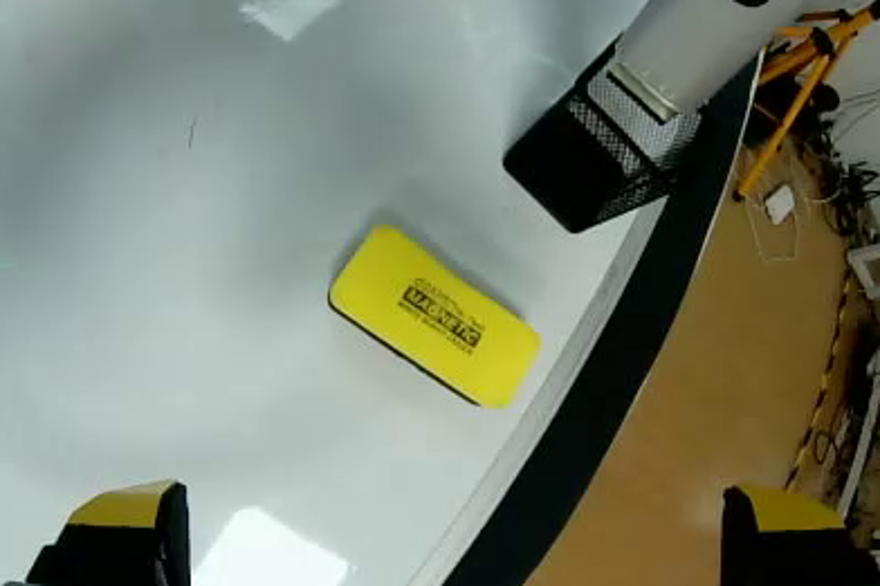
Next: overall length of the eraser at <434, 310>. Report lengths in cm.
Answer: 11.3 centimeters
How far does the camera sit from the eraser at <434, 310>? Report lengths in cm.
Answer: 24.1 centimeters
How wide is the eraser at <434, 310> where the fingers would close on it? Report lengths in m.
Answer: 0.051 meters
